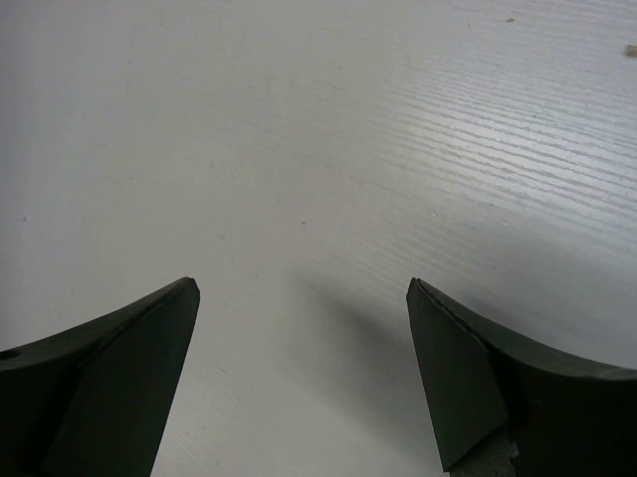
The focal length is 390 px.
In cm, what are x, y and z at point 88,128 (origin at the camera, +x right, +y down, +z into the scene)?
(-21.6, -10.9, 36.1)

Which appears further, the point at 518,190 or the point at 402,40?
the point at 402,40

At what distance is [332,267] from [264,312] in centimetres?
6.5

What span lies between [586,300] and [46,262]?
1.556 feet

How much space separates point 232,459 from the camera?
300 millimetres

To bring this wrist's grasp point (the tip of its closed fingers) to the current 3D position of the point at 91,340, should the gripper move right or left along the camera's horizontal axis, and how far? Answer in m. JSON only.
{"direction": "left", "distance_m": 0.043}

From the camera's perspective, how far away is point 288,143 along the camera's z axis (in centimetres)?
25.9

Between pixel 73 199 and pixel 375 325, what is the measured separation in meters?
0.324

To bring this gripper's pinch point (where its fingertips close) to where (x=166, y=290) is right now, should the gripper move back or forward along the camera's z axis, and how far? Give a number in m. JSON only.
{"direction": "back", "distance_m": 0.025}

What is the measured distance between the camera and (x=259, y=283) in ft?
0.909

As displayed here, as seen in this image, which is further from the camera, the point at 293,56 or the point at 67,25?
the point at 67,25

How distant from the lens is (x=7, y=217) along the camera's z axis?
1.450 ft

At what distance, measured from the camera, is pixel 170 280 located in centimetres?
32.0

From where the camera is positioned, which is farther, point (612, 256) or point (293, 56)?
point (293, 56)

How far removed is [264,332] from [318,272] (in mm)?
63

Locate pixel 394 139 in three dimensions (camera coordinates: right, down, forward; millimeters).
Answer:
(44, -61, 225)

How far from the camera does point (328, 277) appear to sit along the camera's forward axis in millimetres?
251

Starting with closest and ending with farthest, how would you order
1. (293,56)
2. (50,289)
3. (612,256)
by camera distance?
1. (612,256)
2. (293,56)
3. (50,289)

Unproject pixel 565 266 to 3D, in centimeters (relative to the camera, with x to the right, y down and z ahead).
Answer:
(12.1, 1.1, 18.9)

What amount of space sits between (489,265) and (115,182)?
313 millimetres

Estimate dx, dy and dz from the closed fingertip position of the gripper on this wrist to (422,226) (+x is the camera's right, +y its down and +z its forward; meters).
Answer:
(0.065, -0.027, 0.071)

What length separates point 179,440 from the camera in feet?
1.074

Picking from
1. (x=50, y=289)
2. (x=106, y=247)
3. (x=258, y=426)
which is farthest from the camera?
(x=50, y=289)

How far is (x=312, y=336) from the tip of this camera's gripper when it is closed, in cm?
11.8

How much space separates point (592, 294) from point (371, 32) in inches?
7.26

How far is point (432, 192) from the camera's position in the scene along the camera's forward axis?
0.217 m

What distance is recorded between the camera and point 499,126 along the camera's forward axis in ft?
0.653
